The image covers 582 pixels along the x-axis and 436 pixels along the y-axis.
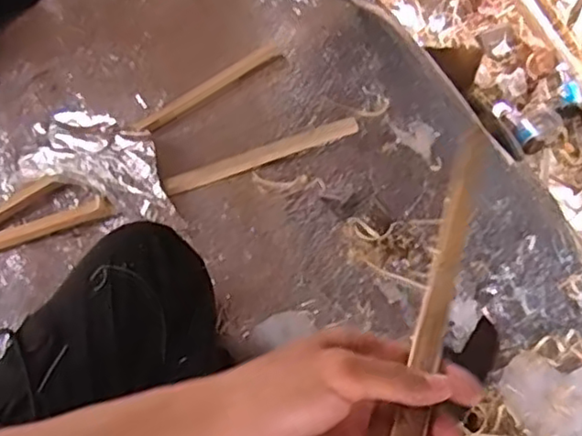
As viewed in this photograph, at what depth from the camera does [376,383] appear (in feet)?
1.109

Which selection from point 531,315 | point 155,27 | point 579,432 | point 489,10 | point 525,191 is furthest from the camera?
point 489,10

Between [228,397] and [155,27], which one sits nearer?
[228,397]

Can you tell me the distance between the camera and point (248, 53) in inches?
35.23

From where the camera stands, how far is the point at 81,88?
887 mm

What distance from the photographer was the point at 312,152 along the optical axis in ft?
2.692

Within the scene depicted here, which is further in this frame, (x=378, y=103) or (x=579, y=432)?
(x=378, y=103)

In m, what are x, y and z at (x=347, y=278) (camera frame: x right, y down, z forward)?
(0.063, 0.068, 0.729)

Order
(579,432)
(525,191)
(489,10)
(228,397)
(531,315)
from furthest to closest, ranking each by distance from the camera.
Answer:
1. (489,10)
2. (525,191)
3. (531,315)
4. (579,432)
5. (228,397)

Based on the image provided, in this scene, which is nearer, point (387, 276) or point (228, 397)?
point (228, 397)

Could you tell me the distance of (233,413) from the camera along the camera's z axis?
1.111 feet

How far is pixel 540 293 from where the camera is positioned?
2.394 ft

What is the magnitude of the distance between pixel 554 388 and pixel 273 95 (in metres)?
0.485

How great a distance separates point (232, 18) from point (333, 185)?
34.0cm

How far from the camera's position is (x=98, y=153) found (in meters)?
0.793

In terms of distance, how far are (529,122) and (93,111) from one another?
1.253m

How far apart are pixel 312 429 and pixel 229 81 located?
61.5 centimetres

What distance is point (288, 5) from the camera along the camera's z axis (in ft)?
3.245

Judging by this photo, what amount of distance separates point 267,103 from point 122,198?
226mm

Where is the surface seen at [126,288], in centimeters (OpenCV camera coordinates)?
(-14.4, 6.1, 56.5)

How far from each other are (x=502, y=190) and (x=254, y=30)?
0.420m

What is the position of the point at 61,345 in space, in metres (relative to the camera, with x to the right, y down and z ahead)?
(-0.193, 0.108, 0.543)

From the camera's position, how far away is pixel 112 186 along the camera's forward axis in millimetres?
779
